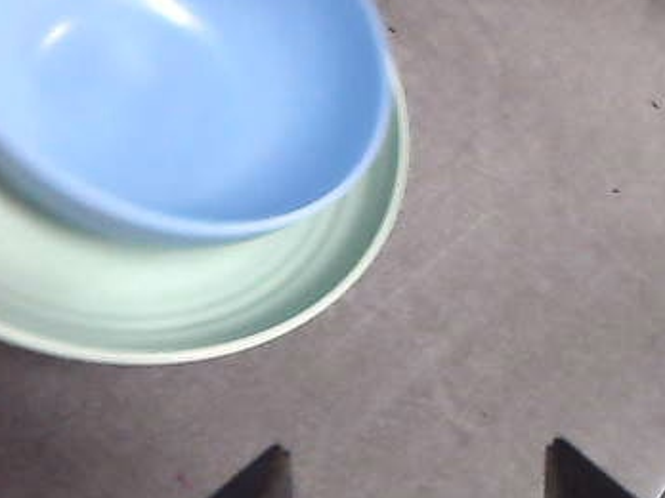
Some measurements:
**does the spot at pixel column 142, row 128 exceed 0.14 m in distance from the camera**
yes

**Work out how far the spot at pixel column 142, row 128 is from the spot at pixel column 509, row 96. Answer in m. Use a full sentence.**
Going straight from the spot at pixel column 142, row 128 to the spot at pixel column 509, row 96 covers 0.214 m.

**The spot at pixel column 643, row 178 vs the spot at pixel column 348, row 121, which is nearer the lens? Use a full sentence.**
Weighing the spot at pixel column 643, row 178 against the spot at pixel column 348, row 121 for camera distance, the nearer is the spot at pixel column 348, row 121.

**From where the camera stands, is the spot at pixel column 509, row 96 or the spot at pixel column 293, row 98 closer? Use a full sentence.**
Between the spot at pixel column 509, row 96 and the spot at pixel column 293, row 98, the one that comes first in depth is the spot at pixel column 293, row 98.

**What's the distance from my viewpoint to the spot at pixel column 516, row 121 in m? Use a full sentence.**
Looking through the camera, the spot at pixel column 516, row 121 is about 0.456 m away.

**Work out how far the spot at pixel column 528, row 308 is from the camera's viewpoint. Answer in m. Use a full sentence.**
The distance between the lens and the spot at pixel column 528, row 308 is 0.398 m.

